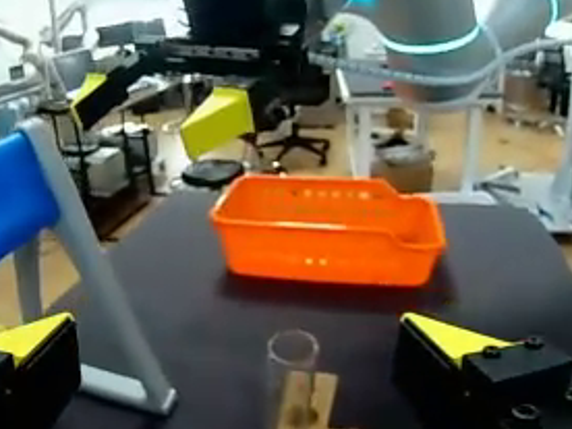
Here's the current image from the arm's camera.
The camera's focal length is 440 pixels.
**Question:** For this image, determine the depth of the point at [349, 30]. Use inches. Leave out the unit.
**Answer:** 167.1

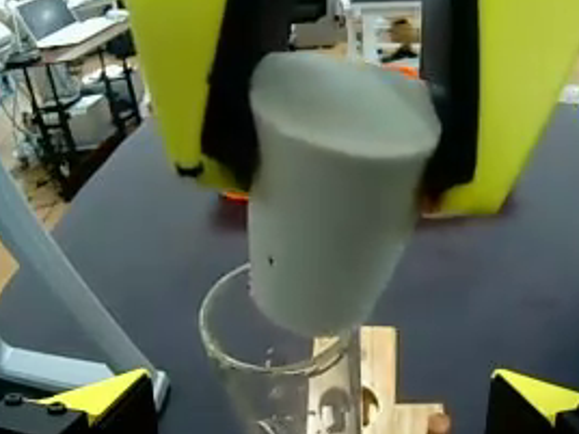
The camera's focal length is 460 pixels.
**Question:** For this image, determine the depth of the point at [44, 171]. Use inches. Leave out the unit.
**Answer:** 96.5

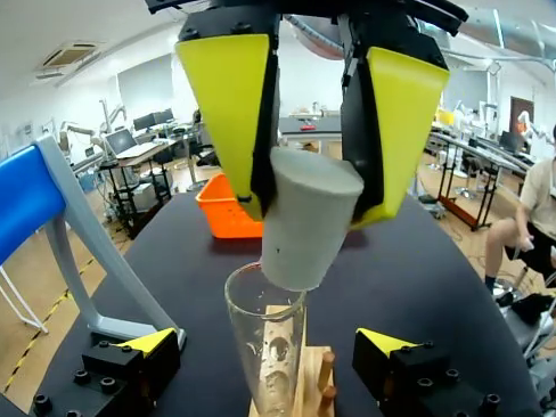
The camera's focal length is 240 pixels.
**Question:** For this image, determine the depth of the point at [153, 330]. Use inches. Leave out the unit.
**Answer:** 9.8

